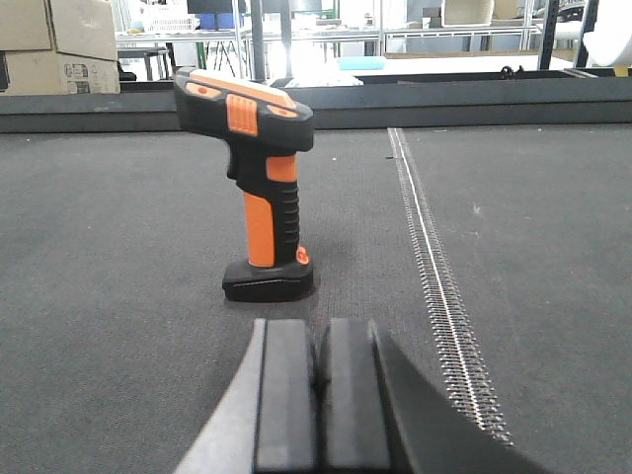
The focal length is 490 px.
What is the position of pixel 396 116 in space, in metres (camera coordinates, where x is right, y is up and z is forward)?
(0.160, 0.205, 0.965)

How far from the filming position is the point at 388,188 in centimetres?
66.2

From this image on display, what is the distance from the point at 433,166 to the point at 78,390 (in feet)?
1.854

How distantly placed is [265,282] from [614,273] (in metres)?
0.307

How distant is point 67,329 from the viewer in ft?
1.267

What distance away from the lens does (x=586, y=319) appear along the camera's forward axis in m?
0.375

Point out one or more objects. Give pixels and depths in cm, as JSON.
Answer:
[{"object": "scanner gun", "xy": [252, 178], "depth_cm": 37.9}]

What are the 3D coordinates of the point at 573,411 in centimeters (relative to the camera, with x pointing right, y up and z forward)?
(15.3, -11.4, 29.2)

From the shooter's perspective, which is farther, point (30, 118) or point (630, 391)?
point (30, 118)

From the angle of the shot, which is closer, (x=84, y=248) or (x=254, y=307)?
(x=254, y=307)

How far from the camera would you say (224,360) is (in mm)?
344

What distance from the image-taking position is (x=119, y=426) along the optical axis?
29.3cm

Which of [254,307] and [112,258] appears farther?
[112,258]

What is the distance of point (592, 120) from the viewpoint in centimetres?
93.8

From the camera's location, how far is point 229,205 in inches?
24.39

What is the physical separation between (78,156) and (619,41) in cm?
140.7

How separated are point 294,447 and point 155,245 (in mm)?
476

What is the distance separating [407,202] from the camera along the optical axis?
61.0 centimetres
